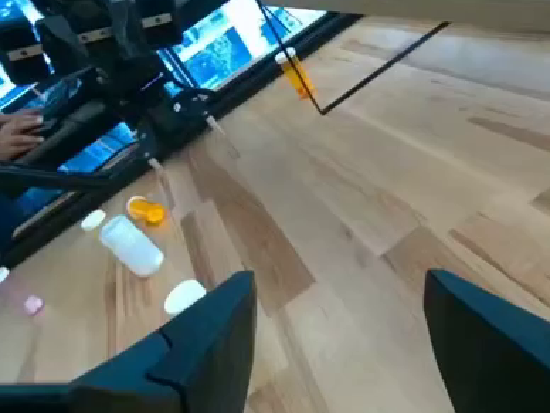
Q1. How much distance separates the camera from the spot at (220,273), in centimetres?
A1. 41.0

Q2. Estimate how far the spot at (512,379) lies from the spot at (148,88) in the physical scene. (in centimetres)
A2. 68.1

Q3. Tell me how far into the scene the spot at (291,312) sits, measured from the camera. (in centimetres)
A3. 32.5

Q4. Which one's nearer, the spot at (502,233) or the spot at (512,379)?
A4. spot at (512,379)

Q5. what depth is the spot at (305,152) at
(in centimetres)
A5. 49.5

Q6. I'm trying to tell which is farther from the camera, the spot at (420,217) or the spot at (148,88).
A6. spot at (148,88)

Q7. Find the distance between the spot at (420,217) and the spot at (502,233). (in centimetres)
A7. 6.2

